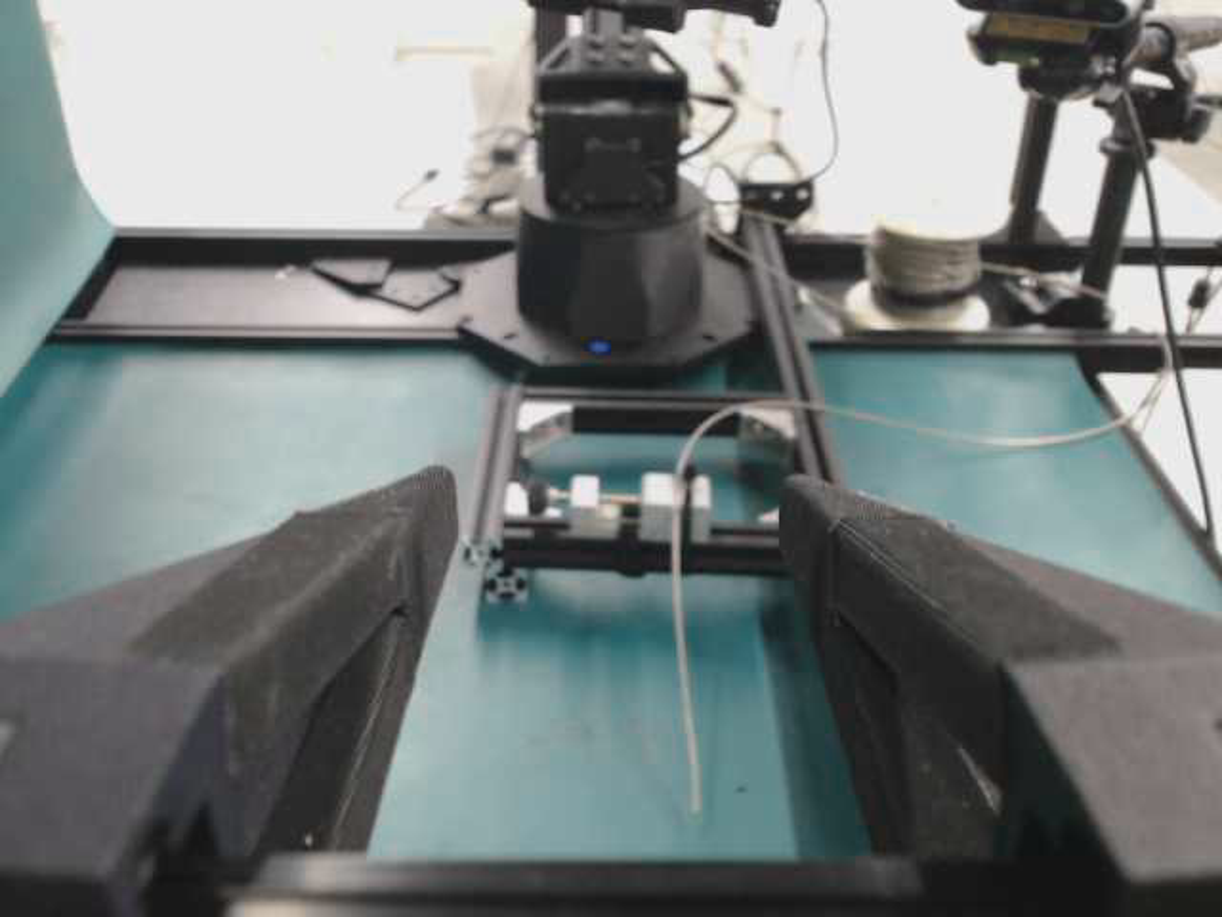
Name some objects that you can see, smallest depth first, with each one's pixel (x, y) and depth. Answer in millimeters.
- black flat plate: [726, 316], 794 mm
- white rope spool: [919, 276], 804 mm

